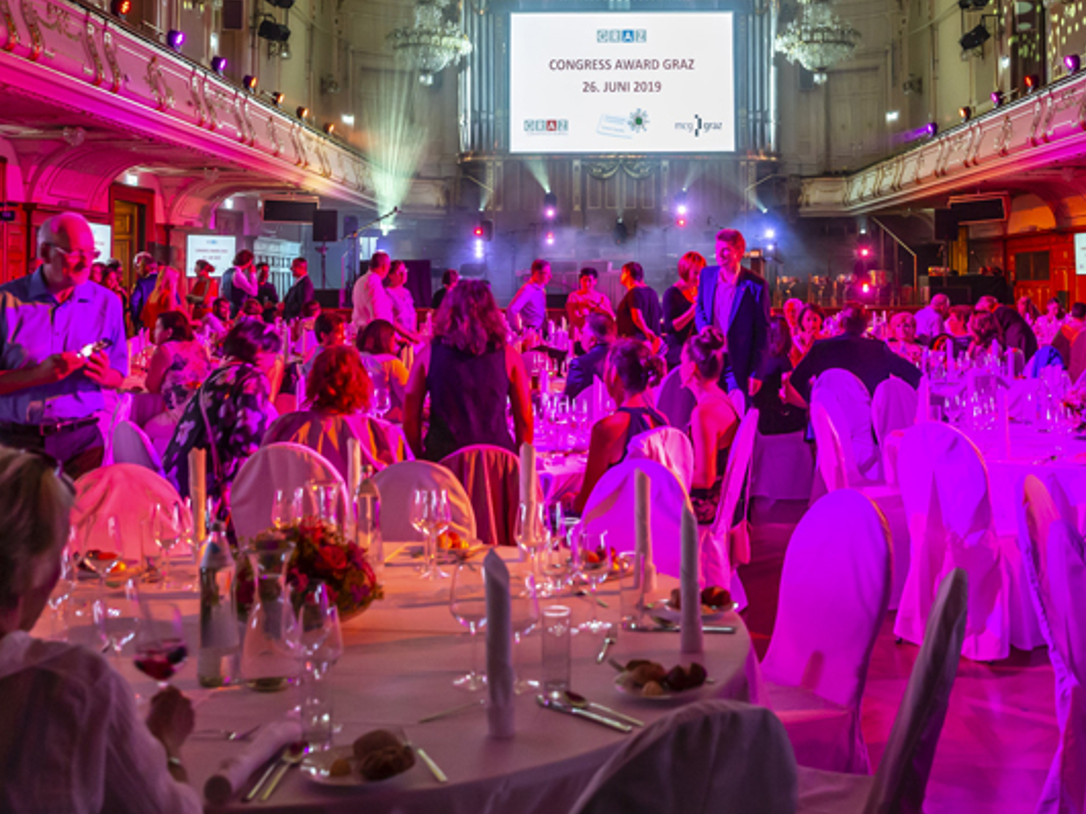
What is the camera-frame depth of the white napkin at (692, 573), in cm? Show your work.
Edge pixels: (690, 504), (691, 661)
Real size parallel to the image plane ≈ 29.5 cm
Size in the image = √((691 − 690)² + (661 − 504)²) = 157 px
Focal length ≈ 1160 px
Distance = focal length × real size ÷ size in the image = 1160 × 29.5 ÷ 157 = 218.0 cm
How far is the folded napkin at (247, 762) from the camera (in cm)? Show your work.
Edge pixels: (205, 799), (298, 721)
Real size parallel to the image plane ≈ 17.3 cm
Size in the image = √((298 − 205)² + (799 − 721)²) = 121 px
Distance = focal length × real size ÷ size in the image = 1160 × 17.3 ÷ 121 = 165.9 cm
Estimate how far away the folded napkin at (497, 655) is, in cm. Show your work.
Edge pixels: (497, 552), (501, 738)
Real size parallel to the image plane ≈ 28.8 cm
Size in the image = √((501 − 497)² + (738 − 552)²) = 186 px
Distance = focal length × real size ÷ size in the image = 1160 × 28.8 ÷ 186 = 179.6 cm
